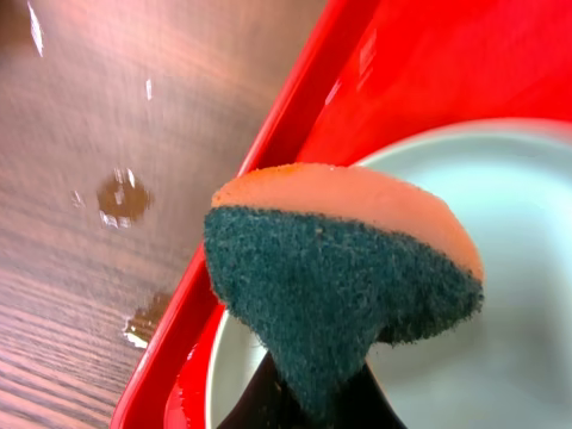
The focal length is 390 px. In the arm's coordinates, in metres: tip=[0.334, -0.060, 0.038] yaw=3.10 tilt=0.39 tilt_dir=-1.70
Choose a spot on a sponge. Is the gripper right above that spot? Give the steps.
Sponge: at (346, 268)
Where the gripper would land: (313, 352)
Gap right in the picture ≈ 0.005 m
Gap up in the picture ≈ 0.026 m
Picture right, in the arm's axes = (cos(yaw), sin(yaw)) = (cos(3.10), sin(3.10)) = (-0.999, 0.042)
Picture up, in the arm's axes = (-sin(yaw), cos(yaw)) = (-0.042, -0.999)
Move = gap right · picture right + gap up · picture up = 0.005 · (-0.999, 0.042) + 0.026 · (-0.042, -0.999) = (-0.006, -0.026) m
Goal = tip + move = (0.334, -0.060) + (-0.006, -0.026) = (0.328, -0.086) m
Length of the move = √((-0.006)² + (-0.026)²) = 0.027 m
Lined up (within 0.02 m)? 0.027 ≥ 0.02, so no
